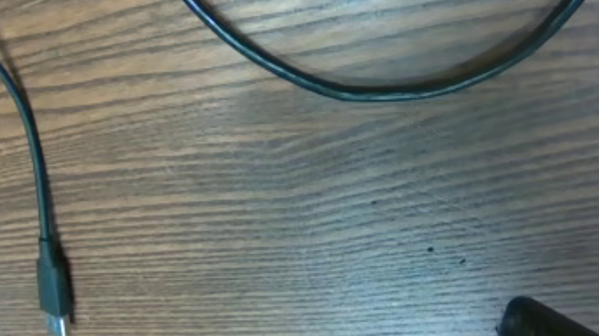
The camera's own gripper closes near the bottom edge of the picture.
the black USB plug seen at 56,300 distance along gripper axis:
5.0in.
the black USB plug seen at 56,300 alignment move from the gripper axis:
3.0in left, then 4.4in down.
